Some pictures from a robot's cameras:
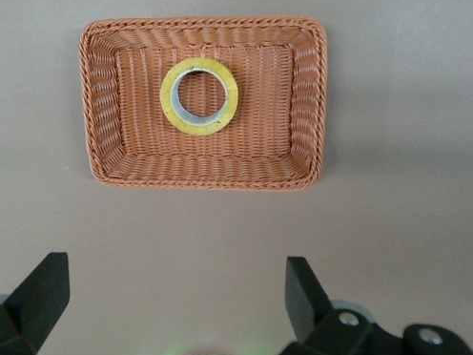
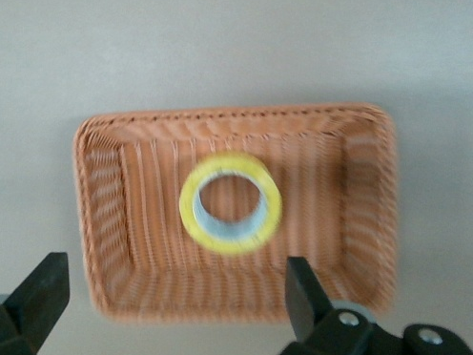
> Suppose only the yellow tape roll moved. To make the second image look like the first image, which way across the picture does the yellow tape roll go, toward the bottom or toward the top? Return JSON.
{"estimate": "toward the top"}
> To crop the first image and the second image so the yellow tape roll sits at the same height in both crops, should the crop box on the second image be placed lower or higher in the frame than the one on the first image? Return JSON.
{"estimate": "lower"}
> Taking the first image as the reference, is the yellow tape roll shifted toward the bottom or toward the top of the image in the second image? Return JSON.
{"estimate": "toward the bottom"}
